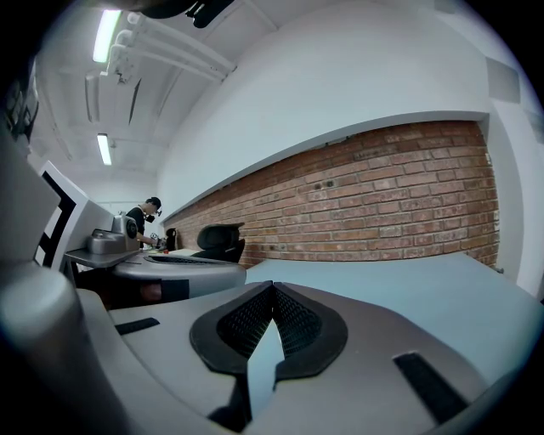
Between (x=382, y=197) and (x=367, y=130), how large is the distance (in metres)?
0.343

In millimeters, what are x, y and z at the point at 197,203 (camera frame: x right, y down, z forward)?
(-1028, -193, 1584)

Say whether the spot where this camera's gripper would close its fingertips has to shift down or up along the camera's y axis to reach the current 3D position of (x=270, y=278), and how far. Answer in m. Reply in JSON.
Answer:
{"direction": "down", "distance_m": 0.247}

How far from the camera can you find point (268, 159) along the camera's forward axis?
0.750m

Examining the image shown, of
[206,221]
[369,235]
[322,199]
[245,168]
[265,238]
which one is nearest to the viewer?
[369,235]

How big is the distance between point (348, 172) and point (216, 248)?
839 millimetres

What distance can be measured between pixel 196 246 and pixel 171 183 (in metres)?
1.384

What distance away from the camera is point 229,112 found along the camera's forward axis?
3.059 ft

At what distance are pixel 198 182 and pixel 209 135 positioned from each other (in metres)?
0.516

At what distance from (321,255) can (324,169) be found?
492mm

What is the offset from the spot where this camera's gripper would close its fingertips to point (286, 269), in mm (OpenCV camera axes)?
(81, 235, 569)

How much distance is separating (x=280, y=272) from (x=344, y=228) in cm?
41.0

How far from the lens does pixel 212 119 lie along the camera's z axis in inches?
43.02

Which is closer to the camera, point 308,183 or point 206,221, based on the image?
point 308,183

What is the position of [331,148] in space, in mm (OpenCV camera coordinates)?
(328, -391, 633)

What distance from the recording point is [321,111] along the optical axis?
0.517 metres

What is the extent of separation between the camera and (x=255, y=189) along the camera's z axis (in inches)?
38.08

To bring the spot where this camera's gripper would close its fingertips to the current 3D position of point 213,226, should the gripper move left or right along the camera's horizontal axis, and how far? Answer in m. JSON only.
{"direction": "left", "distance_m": 0.306}

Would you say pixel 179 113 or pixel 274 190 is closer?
pixel 274 190

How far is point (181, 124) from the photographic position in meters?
1.796

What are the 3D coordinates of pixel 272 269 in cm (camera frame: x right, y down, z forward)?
(-0.6, 30.1, 70.9)

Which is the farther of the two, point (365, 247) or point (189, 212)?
point (189, 212)

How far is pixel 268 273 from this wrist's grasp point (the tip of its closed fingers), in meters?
0.616

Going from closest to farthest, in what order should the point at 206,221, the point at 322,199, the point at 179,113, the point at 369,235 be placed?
1. the point at 369,235
2. the point at 322,199
3. the point at 206,221
4. the point at 179,113

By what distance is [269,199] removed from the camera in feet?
2.936

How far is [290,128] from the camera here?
0.627m

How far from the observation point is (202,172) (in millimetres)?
1201
